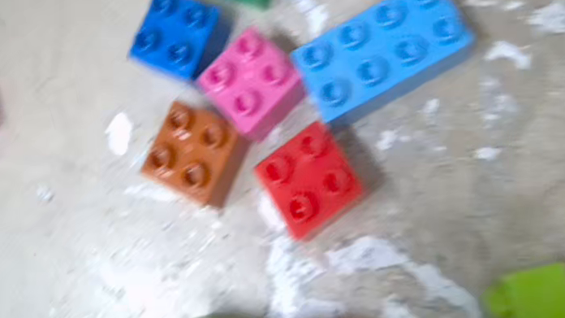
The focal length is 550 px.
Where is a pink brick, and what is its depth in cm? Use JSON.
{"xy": [252, 84], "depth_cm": 22.0}
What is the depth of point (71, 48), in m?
0.27
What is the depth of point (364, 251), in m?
0.22
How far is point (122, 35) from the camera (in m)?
0.26
